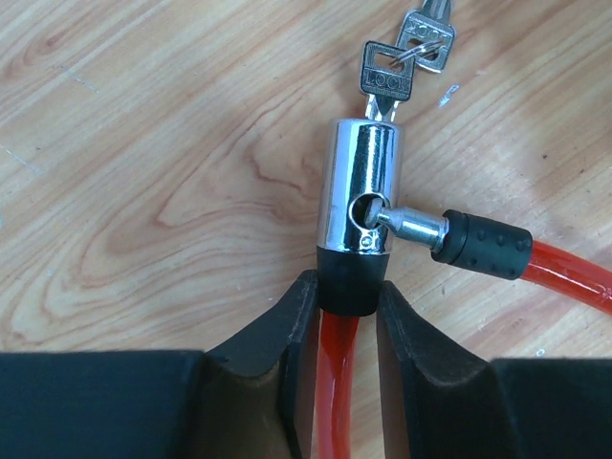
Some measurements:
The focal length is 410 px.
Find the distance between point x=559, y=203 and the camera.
140 mm.
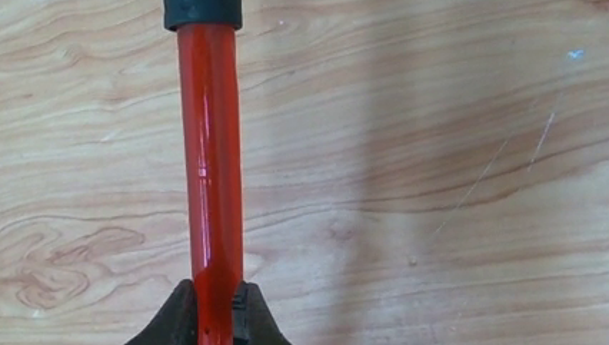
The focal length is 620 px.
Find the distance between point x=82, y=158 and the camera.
240 mm.
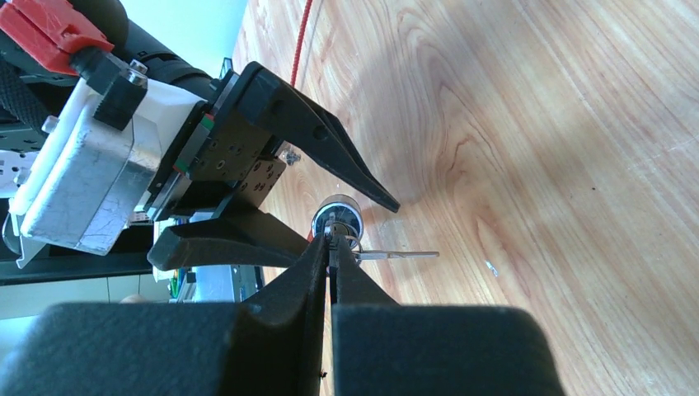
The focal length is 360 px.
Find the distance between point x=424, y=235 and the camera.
228 mm.
